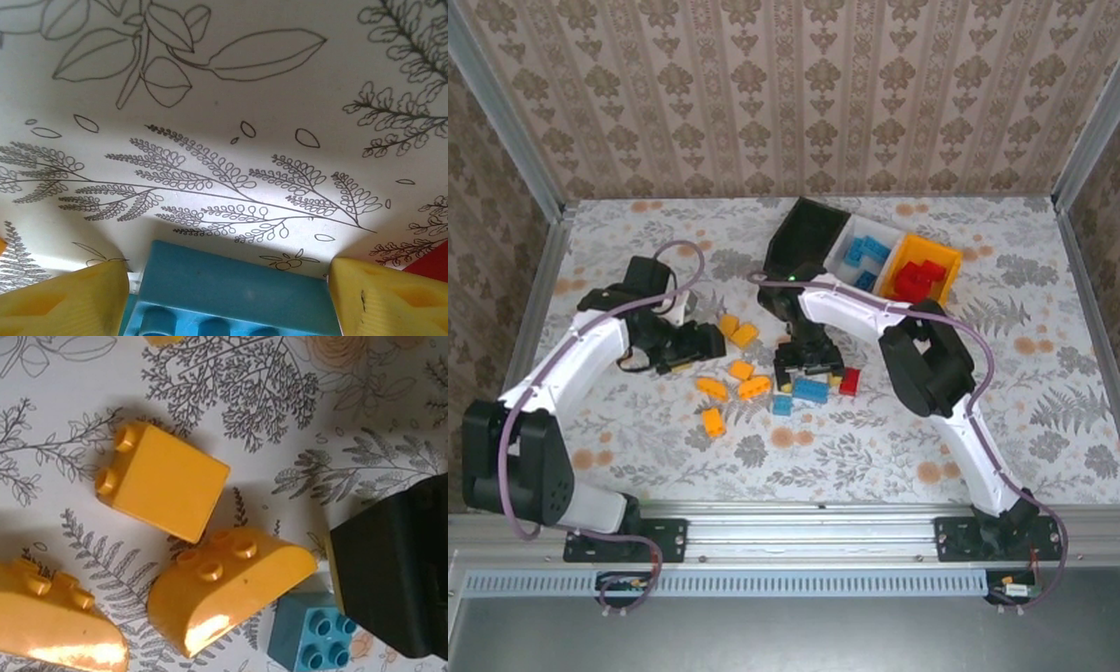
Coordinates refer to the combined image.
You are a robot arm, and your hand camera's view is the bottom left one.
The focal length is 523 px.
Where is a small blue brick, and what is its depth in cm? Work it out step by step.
Position in the image: (316, 635)
Edges: (272, 625), (352, 640)
Span in the image = sqrt((352 - 272)^2 + (640 - 625)^2) = 81 px
Physical span ≈ 3.7 cm
Distance = focal length * physical span / span in the image = 523 * 3.7 / 81 = 23.9 cm
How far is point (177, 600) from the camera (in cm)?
19.3
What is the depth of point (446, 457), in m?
0.267
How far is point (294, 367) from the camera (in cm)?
21.3
